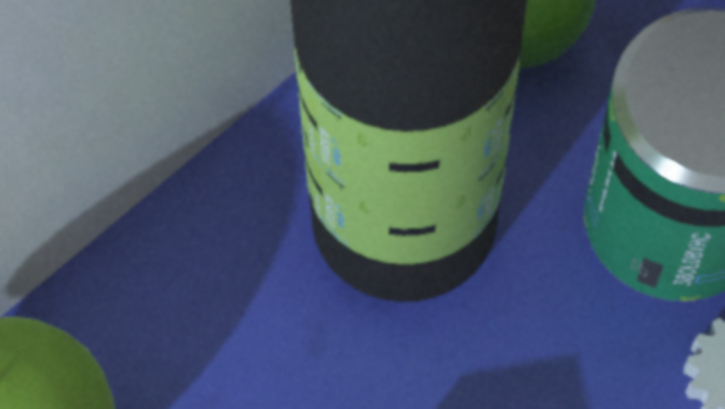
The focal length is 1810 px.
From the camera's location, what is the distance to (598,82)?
2.507 feet

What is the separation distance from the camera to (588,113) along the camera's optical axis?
758mm

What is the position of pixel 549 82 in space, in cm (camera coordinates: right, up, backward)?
(7.9, 5.1, -76.4)

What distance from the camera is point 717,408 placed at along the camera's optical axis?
27.23 inches

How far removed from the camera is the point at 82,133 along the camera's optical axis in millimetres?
666

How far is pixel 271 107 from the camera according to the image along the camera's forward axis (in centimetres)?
76.1

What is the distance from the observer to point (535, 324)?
2.359 ft

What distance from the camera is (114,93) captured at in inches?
26.09

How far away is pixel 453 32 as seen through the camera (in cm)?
54.6

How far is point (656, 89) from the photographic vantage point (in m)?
0.64

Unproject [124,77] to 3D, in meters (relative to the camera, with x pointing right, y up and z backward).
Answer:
(-0.087, 0.046, -0.660)

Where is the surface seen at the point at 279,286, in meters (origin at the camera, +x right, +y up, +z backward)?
(-0.033, -0.033, -0.727)
